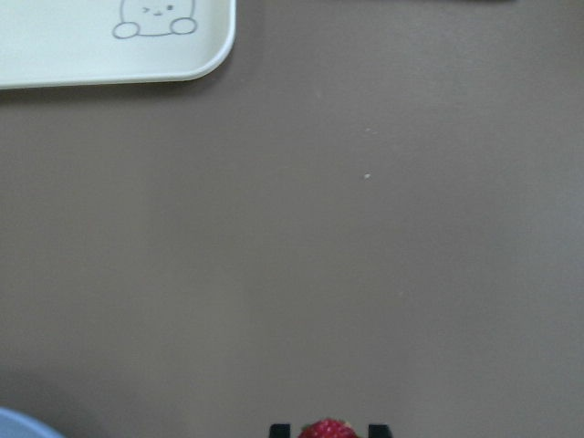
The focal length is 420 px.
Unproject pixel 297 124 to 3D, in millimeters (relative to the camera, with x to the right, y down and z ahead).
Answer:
(2, -59, 266)

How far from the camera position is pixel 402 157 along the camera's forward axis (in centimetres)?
25.4

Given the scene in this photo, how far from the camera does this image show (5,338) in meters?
0.280

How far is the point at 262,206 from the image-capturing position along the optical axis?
0.866 ft

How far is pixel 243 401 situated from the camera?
25.2 cm

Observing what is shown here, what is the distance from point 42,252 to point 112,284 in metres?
0.056

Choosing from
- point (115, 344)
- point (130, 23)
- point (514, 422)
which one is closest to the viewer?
point (514, 422)

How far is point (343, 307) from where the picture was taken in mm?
250

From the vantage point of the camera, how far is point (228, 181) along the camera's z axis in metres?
0.269

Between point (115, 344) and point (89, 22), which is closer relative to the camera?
point (115, 344)

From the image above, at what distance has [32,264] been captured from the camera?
283 millimetres

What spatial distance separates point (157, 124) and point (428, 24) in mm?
185

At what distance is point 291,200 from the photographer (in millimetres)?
262

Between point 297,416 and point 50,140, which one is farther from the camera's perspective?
point 50,140

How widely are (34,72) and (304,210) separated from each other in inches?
8.49

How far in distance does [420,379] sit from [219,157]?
0.590 feet

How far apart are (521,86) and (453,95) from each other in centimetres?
3.9

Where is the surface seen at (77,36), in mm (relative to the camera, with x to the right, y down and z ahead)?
(-152, -128, 295)

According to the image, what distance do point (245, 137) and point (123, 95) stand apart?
0.302ft

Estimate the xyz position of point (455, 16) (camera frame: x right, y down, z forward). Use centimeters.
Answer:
(10.0, -12.4, 25.9)

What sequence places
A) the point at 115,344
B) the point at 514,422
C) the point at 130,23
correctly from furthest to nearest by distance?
the point at 130,23 > the point at 115,344 > the point at 514,422

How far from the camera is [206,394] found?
0.256 metres
